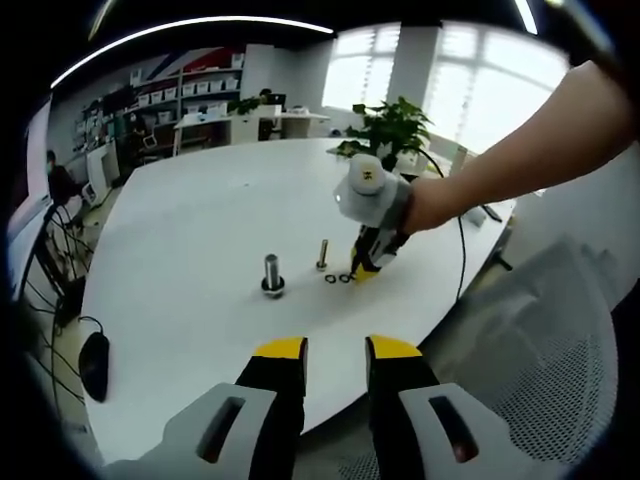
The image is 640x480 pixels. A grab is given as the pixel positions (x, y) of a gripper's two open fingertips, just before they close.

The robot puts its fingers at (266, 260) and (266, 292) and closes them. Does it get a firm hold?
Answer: Yes

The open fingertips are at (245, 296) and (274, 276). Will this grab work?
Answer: No

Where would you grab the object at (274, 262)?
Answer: [[258, 278], [286, 273]]

